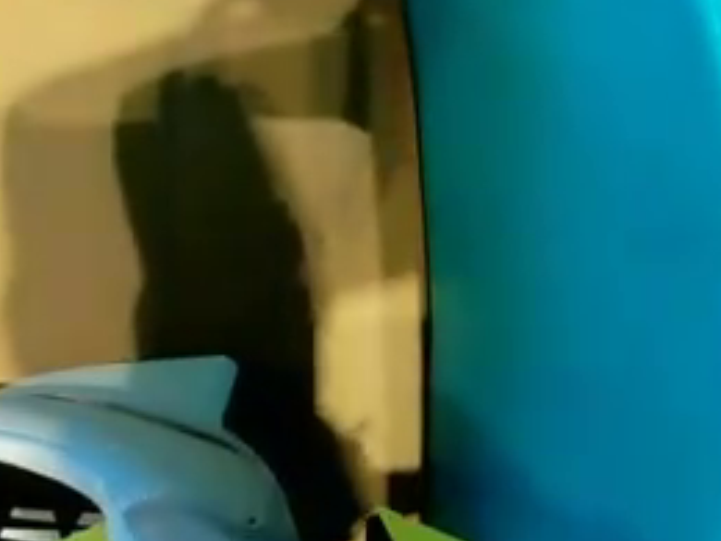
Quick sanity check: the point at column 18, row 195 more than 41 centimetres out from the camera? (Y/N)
N.
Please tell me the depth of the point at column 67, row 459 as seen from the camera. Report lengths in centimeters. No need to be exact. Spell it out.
Eight centimetres.
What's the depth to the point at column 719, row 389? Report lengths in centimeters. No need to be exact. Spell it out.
Seven centimetres.
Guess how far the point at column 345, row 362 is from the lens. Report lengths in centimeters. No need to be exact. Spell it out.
Nineteen centimetres.
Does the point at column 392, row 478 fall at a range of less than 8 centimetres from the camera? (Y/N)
N.
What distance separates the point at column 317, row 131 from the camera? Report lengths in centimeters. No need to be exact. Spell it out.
Nineteen centimetres.
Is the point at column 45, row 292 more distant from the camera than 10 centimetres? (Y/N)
Y.
